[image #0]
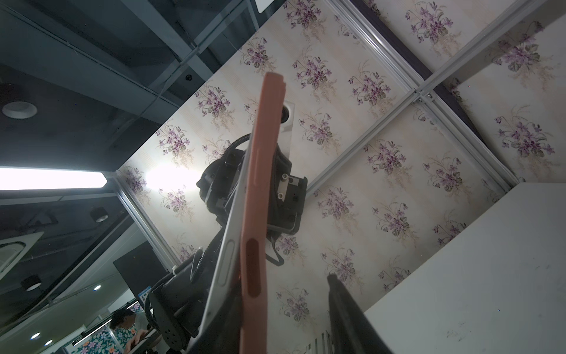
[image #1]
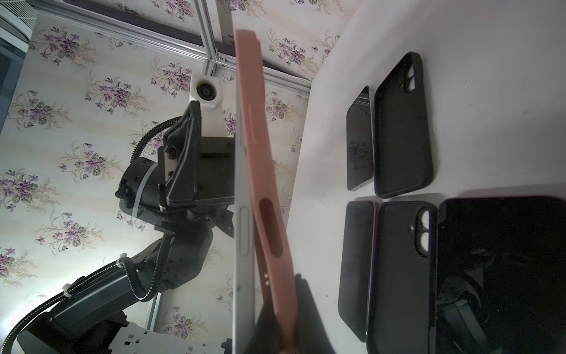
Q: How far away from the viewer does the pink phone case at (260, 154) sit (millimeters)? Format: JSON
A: {"answer_mm": 84}
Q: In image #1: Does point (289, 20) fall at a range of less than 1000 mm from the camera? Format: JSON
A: {"answer": true}
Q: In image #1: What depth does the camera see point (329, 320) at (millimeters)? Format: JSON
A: {"answer_mm": 305}
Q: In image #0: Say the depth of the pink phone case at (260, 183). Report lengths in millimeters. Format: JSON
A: {"answer_mm": 92}
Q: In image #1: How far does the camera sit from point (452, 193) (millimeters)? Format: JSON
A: {"answer_mm": 160}
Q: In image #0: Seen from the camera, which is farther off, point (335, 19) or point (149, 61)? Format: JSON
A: {"answer": "point (149, 61)"}
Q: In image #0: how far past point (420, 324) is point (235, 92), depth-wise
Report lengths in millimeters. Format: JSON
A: {"answer_mm": 286}
